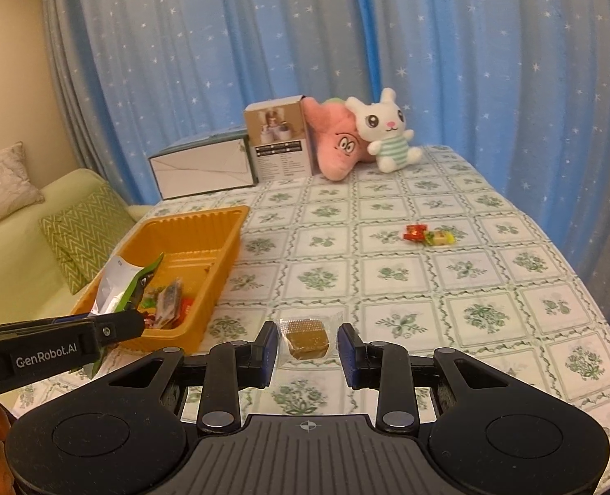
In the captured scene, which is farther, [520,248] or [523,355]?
[520,248]

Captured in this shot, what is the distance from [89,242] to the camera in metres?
1.094

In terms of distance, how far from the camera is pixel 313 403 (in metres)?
0.259

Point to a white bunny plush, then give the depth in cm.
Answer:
(384, 132), 61.8 cm

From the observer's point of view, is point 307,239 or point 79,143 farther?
point 79,143

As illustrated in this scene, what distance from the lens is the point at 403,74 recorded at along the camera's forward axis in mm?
710

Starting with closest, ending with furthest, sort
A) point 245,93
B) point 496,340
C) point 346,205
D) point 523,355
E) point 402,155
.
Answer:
1. point 523,355
2. point 496,340
3. point 346,205
4. point 402,155
5. point 245,93

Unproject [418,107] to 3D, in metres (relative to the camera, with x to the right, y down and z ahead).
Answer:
(0.312, -0.391, 0.753)

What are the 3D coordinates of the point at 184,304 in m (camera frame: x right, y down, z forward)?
(-0.154, 0.072, 0.371)

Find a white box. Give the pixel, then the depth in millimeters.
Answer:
(203, 169), 715 millimeters

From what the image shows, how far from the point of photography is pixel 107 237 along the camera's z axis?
3.800 ft

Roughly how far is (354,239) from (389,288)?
12.2 cm

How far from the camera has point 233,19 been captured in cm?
82.0

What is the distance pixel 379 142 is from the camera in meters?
0.631

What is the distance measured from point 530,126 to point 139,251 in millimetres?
1028

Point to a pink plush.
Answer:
(340, 145)

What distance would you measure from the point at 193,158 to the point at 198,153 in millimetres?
22

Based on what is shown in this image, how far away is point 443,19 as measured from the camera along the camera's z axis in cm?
61.0

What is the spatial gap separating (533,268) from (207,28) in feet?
3.672

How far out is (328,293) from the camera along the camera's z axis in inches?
15.05

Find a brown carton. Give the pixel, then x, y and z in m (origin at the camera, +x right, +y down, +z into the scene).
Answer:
(282, 140), at (-0.052, -0.245, 0.679)
